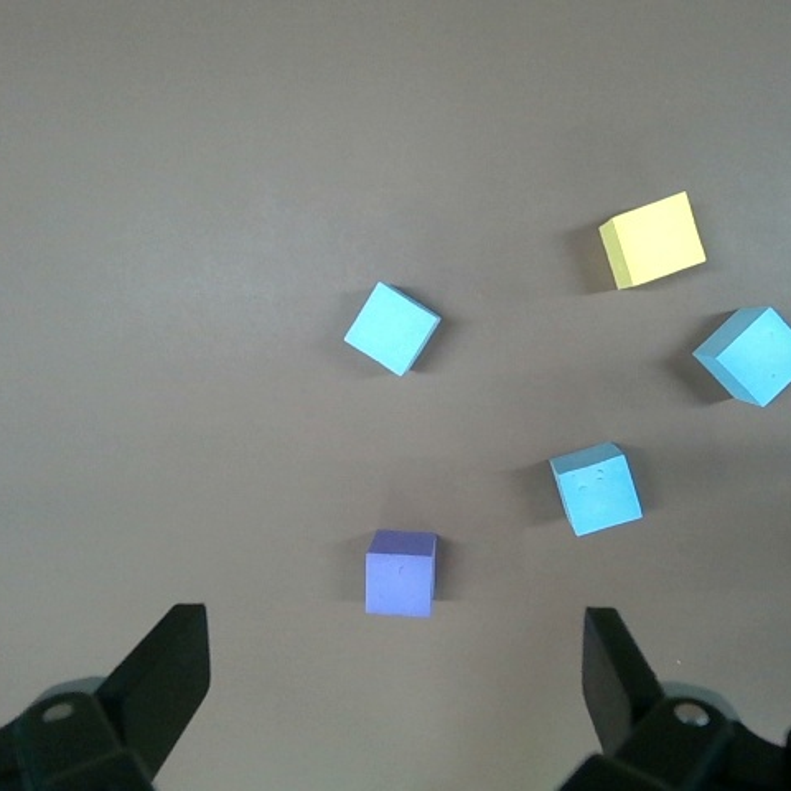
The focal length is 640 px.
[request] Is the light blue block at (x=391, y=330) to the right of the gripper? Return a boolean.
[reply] False
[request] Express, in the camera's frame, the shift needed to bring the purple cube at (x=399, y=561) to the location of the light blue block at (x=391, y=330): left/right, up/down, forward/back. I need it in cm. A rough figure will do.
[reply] Left: 1 centimetre / up: 21 centimetres / back: 3 centimetres.
